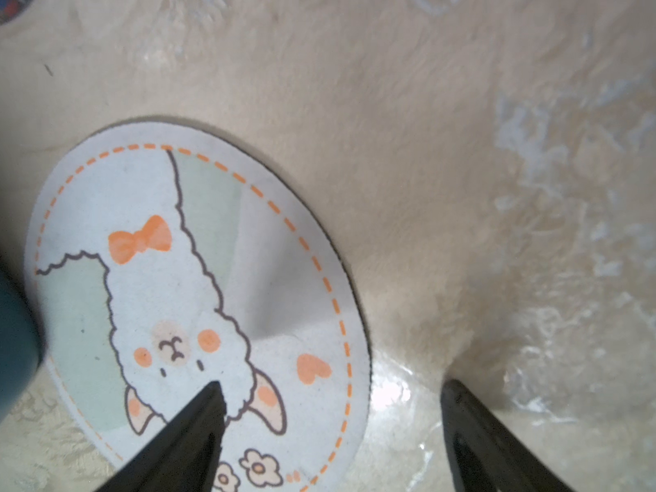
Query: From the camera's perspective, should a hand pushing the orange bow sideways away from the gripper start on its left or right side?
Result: right
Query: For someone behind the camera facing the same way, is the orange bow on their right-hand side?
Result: no
